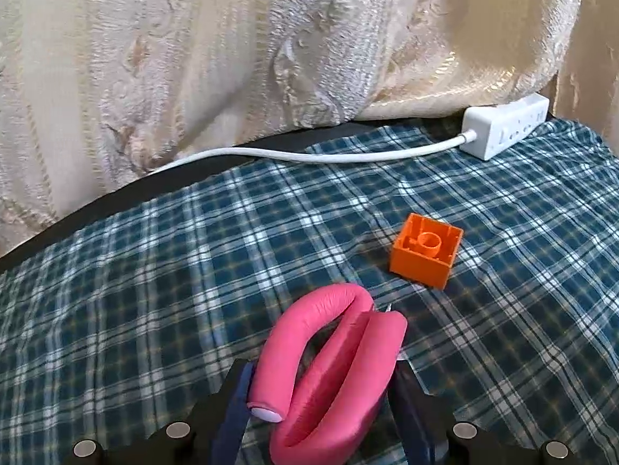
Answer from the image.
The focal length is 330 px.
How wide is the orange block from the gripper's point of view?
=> The breadth of the orange block is about 3.3 centimeters.
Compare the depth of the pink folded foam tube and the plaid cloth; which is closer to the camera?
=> Of the two, the pink folded foam tube and the plaid cloth, the one nearest the camera is the pink folded foam tube.
